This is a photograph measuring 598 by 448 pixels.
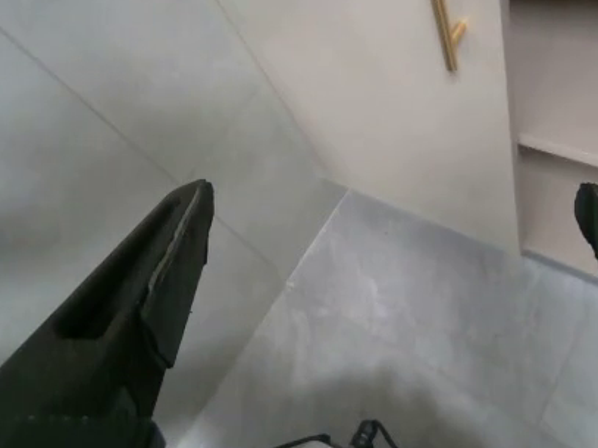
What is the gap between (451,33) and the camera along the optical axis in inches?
16.12

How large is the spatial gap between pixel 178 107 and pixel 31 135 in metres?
0.182

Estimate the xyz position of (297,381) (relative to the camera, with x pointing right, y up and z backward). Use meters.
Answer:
(0.001, -0.325, -1.019)

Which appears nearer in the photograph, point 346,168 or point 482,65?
point 482,65

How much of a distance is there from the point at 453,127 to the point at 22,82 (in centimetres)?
47.2

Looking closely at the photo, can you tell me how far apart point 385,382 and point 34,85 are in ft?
2.406

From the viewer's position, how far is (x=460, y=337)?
882 millimetres

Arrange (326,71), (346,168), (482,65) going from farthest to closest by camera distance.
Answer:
1. (346,168)
2. (326,71)
3. (482,65)

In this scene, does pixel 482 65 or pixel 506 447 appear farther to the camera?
pixel 506 447

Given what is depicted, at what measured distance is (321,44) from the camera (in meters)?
0.570

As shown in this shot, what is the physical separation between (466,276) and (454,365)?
0.550ft

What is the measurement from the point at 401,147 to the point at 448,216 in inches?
7.02

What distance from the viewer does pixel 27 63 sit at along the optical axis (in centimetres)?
54.8

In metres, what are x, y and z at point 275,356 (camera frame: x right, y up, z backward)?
(-0.045, -0.285, -1.067)

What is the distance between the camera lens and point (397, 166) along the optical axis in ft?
2.387

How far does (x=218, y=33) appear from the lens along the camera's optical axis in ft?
2.236

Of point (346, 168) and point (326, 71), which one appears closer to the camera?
point (326, 71)

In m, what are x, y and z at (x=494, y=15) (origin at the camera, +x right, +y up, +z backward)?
(0.159, 0.170, -0.372)

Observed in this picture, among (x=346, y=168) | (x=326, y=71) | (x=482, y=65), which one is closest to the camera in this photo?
(x=482, y=65)

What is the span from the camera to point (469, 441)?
31.80 inches

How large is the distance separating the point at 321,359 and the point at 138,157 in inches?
21.83

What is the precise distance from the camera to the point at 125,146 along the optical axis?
0.661 metres

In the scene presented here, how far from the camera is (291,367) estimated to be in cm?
103.6
